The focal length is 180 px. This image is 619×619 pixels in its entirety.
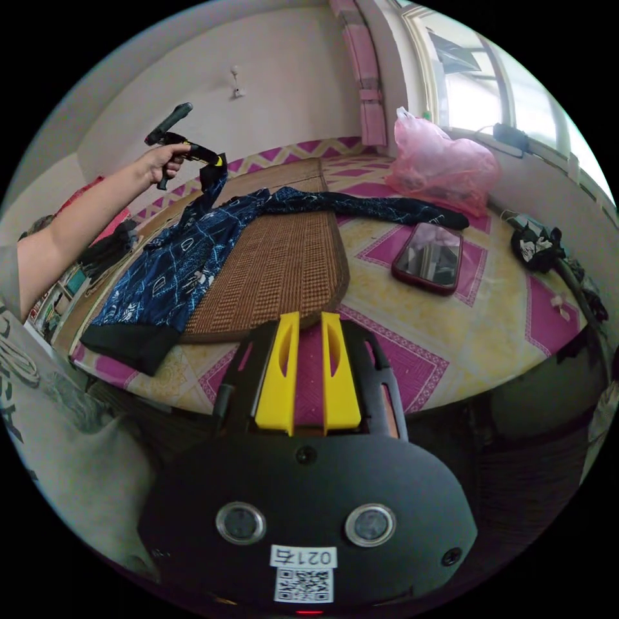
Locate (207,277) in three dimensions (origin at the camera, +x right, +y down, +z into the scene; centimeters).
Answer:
(-17.9, -6.2, 28.5)

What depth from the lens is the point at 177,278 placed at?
0.329 meters

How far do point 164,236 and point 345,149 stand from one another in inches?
68.30

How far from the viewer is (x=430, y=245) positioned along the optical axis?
0.796 ft

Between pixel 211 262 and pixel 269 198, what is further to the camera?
pixel 269 198

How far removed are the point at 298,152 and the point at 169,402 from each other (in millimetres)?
2024

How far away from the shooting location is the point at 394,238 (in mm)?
291

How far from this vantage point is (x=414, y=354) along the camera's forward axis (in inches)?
6.56

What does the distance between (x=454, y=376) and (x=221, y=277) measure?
1.187 ft

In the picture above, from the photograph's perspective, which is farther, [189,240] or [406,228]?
[189,240]

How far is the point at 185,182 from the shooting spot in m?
1.467

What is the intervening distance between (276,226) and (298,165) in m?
1.154

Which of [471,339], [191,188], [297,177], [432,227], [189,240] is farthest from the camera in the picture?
[191,188]

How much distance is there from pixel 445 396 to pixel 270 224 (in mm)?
453

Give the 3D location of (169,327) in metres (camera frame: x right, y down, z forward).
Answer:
(-0.209, 0.021, 0.221)

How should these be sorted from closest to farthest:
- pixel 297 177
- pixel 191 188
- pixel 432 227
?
pixel 432 227 < pixel 297 177 < pixel 191 188

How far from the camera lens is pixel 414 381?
0.151 metres

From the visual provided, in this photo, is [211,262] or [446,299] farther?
[211,262]

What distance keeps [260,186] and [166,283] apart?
746 mm

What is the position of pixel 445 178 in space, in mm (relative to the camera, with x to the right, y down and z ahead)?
(375, -377, 340)

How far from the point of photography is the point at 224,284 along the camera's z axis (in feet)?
0.925

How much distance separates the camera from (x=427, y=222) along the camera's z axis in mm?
288

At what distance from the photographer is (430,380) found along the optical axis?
5.81 inches
